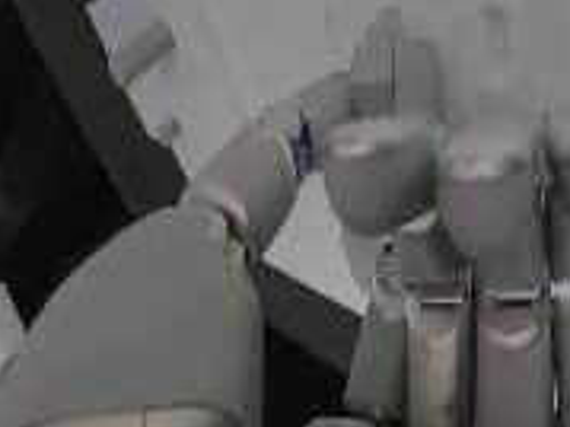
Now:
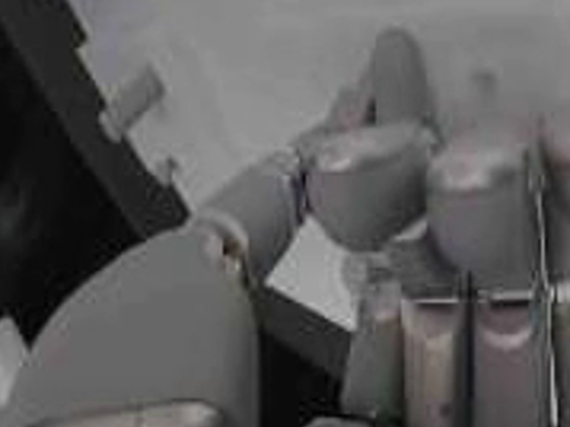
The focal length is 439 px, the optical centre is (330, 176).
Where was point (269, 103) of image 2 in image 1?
[278, 52]
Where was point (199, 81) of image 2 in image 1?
[209, 31]
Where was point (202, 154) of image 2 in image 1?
[205, 112]
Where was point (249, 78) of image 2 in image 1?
[260, 26]
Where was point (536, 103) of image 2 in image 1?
[543, 42]
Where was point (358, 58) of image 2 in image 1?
out of view
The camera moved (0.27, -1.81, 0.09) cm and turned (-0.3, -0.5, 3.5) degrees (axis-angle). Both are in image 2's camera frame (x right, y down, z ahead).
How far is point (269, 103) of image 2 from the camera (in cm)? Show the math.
In image 1: (278, 52)
Lens distortion: too large to triangulate
Depth by eye ≈ 19.2 cm
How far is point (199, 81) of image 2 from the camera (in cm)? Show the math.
In image 1: (209, 31)
Lens distortion: too large to triangulate
Depth by eye ≈ 21.3 cm
